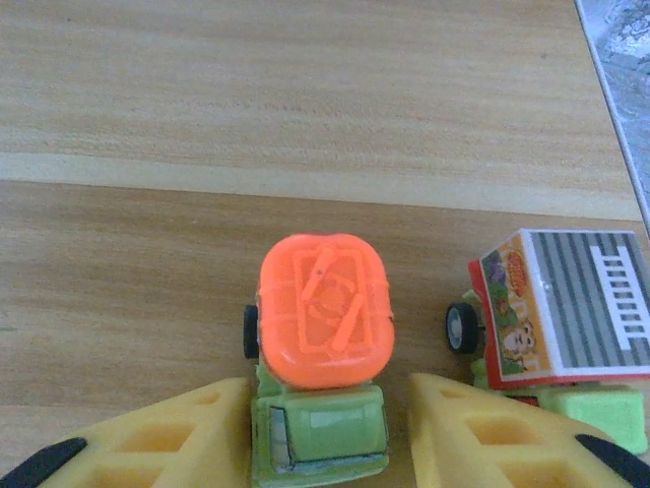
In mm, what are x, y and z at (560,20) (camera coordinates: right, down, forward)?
(95, -91, 160)

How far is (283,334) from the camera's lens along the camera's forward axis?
0.223ft

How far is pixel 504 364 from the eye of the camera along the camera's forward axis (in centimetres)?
8.4

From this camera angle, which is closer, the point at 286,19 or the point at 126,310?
the point at 126,310

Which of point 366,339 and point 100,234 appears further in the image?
point 100,234

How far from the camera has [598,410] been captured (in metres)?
0.073

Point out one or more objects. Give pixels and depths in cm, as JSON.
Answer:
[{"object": "shelved car", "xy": [325, 310], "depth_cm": 7.0}, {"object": "striped car", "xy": [570, 325], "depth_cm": 7.2}]

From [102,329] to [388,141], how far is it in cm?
10.0

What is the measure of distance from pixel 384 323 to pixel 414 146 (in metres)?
0.077

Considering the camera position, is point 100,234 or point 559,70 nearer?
point 100,234

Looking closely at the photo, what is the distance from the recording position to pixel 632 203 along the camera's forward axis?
127 millimetres

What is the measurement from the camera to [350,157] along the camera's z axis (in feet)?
0.416

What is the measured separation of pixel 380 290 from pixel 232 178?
67 mm

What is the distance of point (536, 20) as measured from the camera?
159mm

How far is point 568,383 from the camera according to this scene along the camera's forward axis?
0.077 meters

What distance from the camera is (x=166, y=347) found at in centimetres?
10.0

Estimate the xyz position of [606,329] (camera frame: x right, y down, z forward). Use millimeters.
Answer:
(52, 16, 72)
